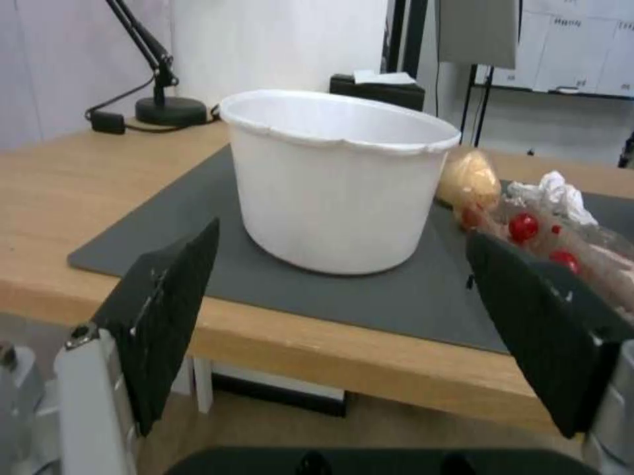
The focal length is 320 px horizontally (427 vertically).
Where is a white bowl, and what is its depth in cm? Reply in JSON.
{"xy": [337, 172], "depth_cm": 24.1}
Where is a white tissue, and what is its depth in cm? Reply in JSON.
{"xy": [553, 192], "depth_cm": 43.4}
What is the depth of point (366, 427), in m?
1.121
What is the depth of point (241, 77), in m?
0.874
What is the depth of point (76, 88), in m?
0.909
